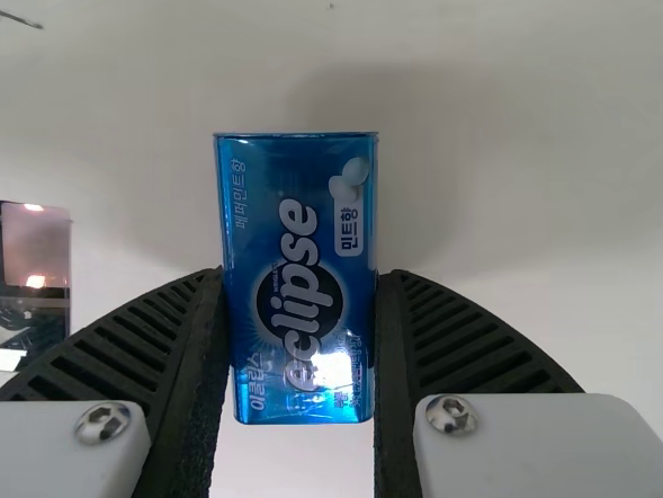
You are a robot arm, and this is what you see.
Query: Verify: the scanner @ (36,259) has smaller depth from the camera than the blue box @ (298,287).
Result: No
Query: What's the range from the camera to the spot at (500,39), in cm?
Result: 13.4 cm
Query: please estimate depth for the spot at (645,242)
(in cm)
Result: 14.7 cm
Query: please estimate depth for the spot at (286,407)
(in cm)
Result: 11.2 cm
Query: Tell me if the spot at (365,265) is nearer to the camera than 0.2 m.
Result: Yes
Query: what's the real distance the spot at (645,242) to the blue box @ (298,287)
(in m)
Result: 0.121 m
